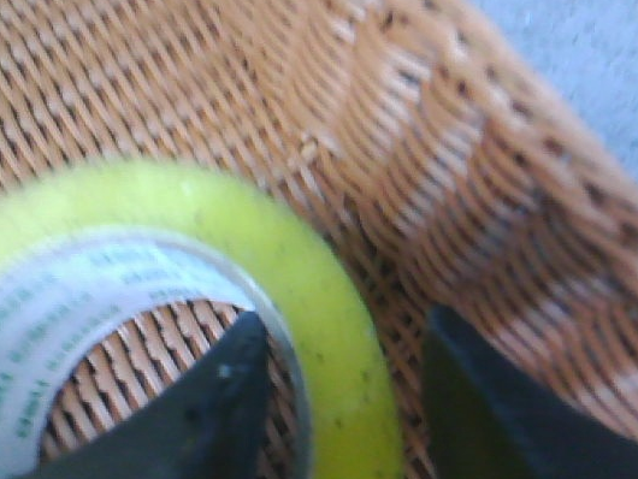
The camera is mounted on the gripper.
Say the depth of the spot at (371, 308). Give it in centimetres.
I'd say 16.8 cm.
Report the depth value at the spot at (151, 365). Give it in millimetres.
Looks like 171 mm.
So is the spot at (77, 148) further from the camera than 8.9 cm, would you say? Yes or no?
yes
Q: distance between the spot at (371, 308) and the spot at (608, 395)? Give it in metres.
Roughly 0.065 m in a straight line.
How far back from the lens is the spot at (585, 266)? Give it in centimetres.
Roughly 11.6 cm.
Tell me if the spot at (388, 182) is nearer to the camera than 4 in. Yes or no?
no
